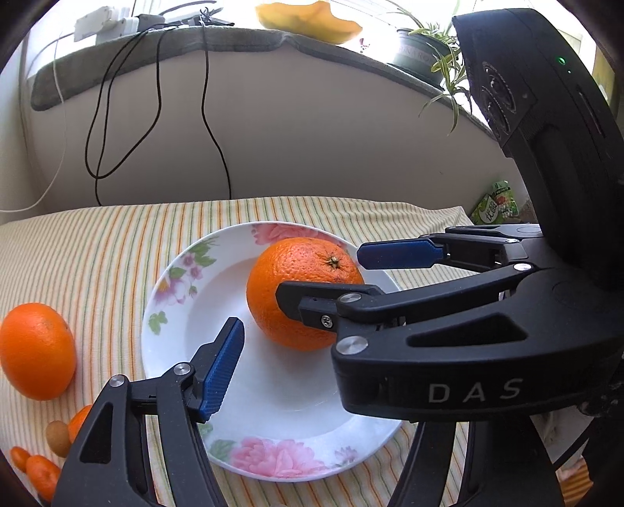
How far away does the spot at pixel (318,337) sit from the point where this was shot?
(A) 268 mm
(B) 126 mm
B
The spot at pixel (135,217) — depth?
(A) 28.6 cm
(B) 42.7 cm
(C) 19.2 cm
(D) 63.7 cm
C
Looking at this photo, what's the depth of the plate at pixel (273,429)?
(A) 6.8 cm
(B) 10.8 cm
B
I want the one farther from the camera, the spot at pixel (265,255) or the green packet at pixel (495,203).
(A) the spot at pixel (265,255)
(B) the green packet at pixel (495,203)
B
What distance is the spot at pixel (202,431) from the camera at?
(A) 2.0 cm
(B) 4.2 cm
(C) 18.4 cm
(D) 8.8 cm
D
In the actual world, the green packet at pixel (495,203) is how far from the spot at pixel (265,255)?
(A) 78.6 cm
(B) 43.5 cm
A
